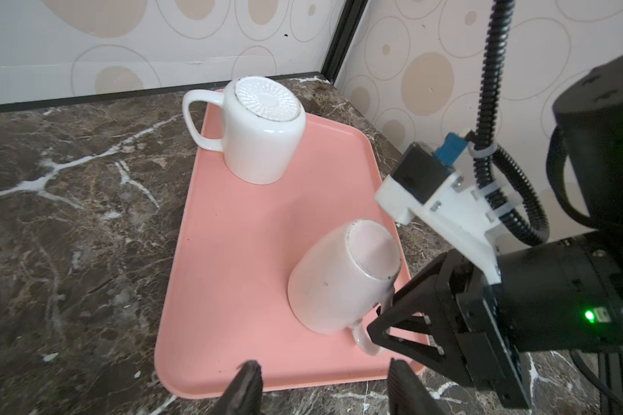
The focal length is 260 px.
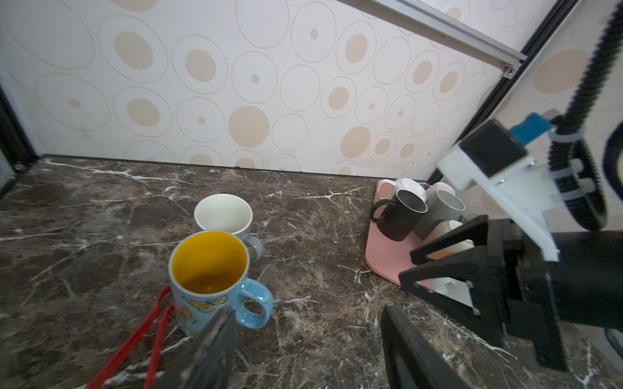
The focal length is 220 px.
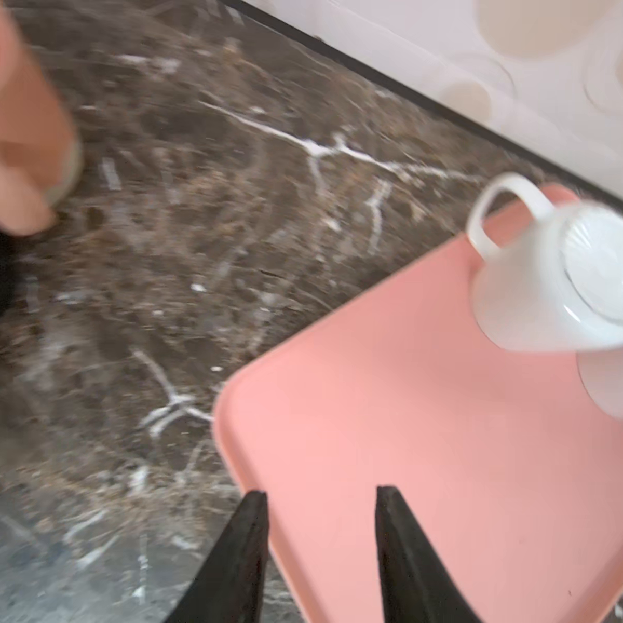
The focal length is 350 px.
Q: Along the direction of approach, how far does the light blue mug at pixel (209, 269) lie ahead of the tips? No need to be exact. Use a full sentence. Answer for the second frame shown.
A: Depth-wise, along the approach, the light blue mug at pixel (209, 269) lies in front of the fingers by 170 millimeters.
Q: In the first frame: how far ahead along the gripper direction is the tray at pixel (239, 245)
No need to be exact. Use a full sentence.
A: The fingertips would come level with the tray at pixel (239, 245) after a forward move of 179 millimeters.
